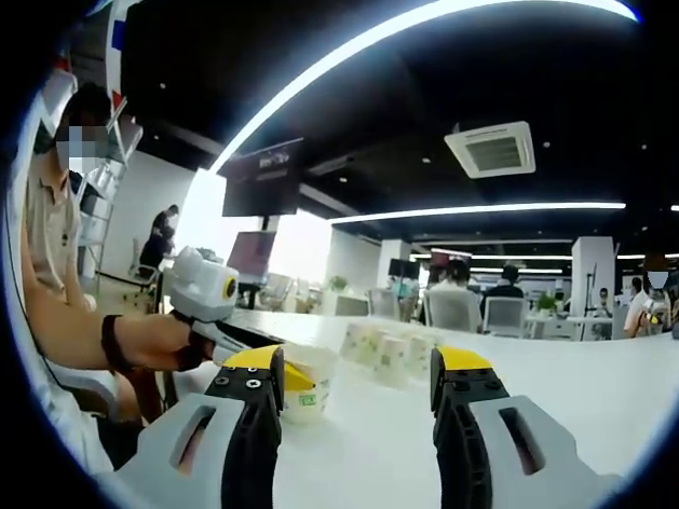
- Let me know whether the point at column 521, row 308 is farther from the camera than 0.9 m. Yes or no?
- Yes.
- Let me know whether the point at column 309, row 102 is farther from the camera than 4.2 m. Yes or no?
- No.
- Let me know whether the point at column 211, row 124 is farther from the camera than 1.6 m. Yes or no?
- Yes.
